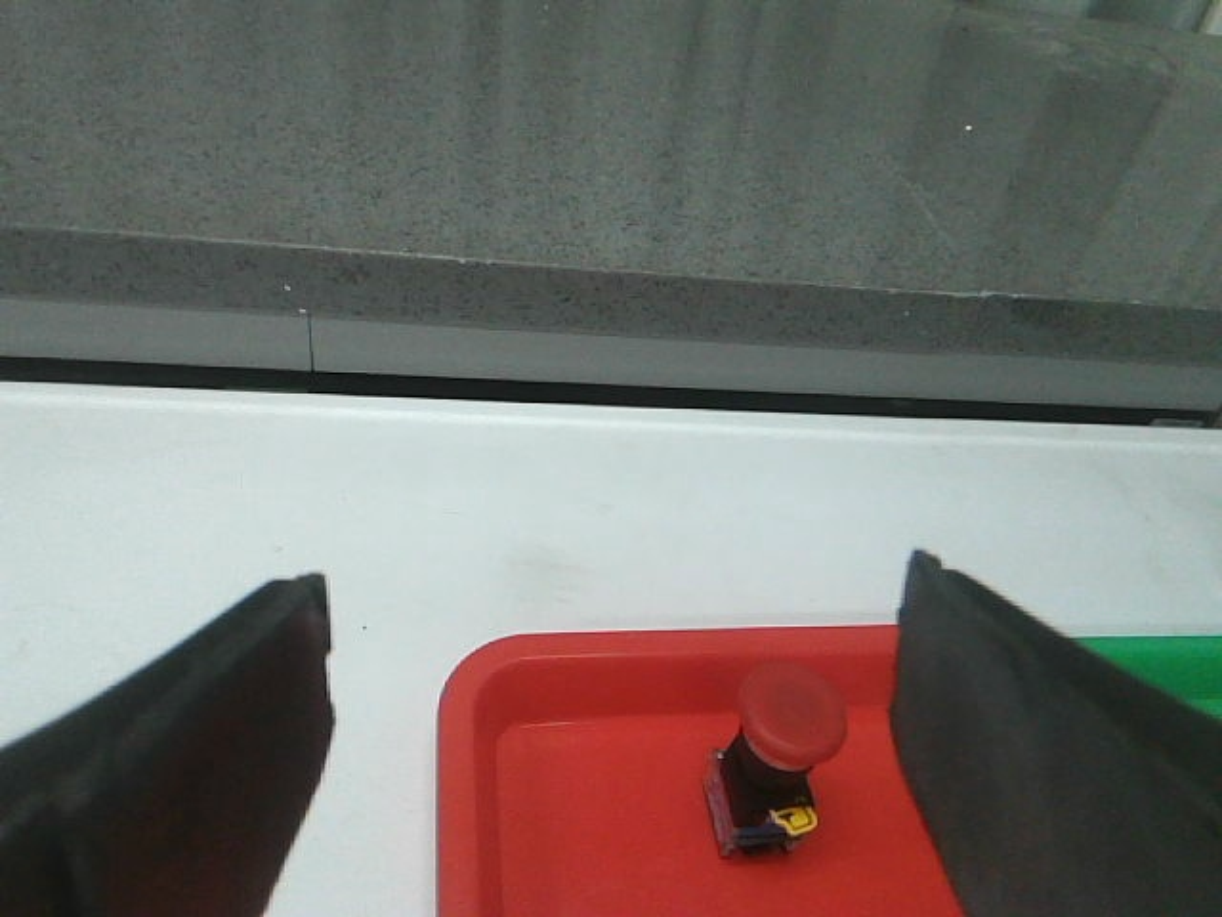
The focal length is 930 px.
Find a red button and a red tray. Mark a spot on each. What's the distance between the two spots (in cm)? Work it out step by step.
Red button: at (795, 725), depth ≈ 32.5 cm
Red tray: at (575, 736), depth ≈ 39.4 cm
Gap across the image ≈ 8.3 cm
Depth gap = 39.4 - 32.5 = 6.9 cm
Straight-line distance = sqrt(gap across the image^2 + depth gap^2) = sqrt(8.3^2 + 6.9^2) = 10.8 cm
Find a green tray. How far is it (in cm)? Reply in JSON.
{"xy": [1177, 663], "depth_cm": 44.8}
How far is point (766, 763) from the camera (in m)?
0.329
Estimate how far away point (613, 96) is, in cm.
69.8
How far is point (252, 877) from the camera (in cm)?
8.8
